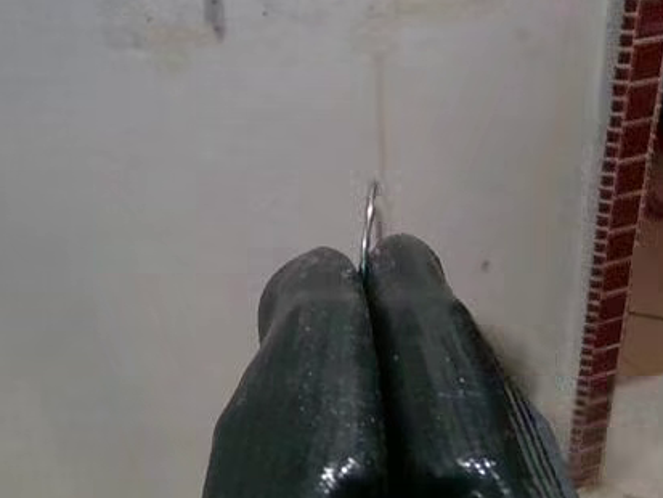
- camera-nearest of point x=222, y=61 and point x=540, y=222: point x=222, y=61
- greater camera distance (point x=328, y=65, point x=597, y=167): point x=597, y=167
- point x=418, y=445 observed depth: 6.0 cm
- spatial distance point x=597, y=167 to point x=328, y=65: 38.9 cm
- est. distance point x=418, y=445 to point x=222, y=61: 66.4 cm
